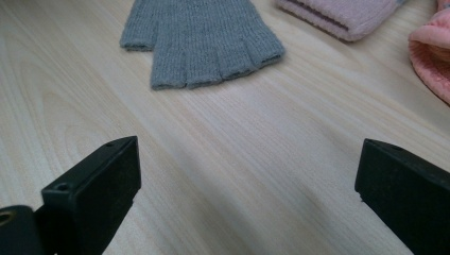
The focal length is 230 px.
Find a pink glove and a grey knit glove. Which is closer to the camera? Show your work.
Pink glove: at (430, 38), depth ≈ 12.7 cm
Grey knit glove: at (211, 38), depth ≈ 17.1 cm
Compare the depths: 12.7 < 17.1
Closer: pink glove
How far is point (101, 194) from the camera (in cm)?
6.4
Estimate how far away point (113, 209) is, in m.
0.07
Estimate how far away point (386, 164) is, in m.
0.07
